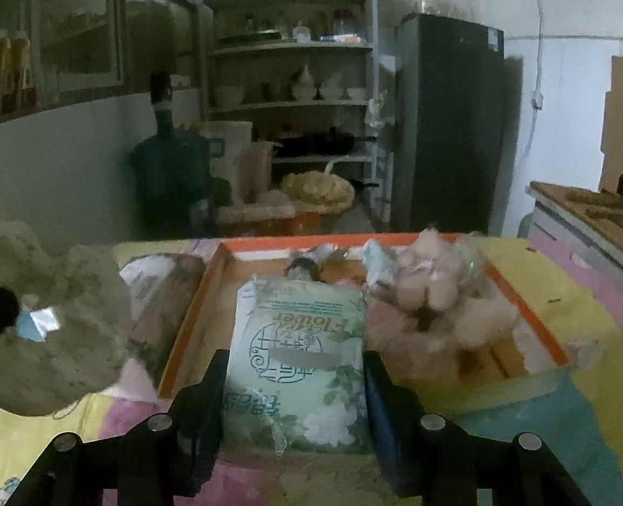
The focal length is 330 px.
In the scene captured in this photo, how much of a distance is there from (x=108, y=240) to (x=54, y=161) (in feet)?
1.006

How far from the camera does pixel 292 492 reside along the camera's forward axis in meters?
0.158

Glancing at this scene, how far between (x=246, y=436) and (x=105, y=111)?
3.313ft

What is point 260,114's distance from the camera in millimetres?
2013

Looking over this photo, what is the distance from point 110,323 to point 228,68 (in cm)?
221.0

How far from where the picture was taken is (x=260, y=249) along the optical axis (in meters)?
0.383

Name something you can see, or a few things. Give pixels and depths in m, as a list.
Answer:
- pale plush toy (436, 280): 0.257 m
- orange tray (194, 334): 0.258 m
- green tissue pack (300, 366): 0.102 m

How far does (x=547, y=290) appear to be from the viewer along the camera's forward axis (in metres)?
0.329

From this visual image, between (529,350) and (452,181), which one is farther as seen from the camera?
(452,181)

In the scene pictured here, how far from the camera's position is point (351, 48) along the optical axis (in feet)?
5.576

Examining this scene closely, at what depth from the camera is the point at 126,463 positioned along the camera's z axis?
56 millimetres

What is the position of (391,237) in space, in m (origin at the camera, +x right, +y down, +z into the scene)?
(0.094, -0.019, 0.386)

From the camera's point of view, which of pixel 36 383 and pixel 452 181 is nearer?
pixel 36 383

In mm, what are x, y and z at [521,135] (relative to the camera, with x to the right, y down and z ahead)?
(1355, -772, 1738)

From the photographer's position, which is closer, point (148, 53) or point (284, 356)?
point (284, 356)

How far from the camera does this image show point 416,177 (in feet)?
6.100

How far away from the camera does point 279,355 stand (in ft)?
0.342

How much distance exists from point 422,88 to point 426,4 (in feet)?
2.363
